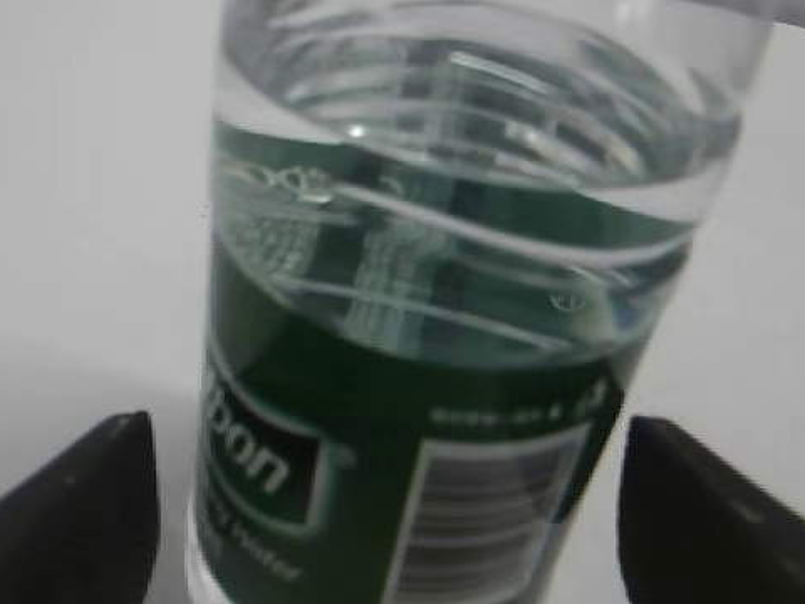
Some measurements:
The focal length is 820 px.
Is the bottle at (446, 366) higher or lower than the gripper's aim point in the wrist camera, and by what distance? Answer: In the eye-in-hand camera, the up/down gap between the gripper's aim and the bottle at (446, 366) is 1.2 inches up.
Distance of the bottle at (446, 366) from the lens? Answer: Measured from the camera, the bottle at (446, 366) is 3.4 inches away.
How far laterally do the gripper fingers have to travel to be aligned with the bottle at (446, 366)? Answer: The horizontal offset in the image from the tool tip to the bottle at (446, 366) is 0.2 inches to the right.
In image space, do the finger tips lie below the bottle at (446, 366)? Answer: Yes.
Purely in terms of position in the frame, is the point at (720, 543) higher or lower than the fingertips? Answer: The point at (720, 543) is lower in the frame.
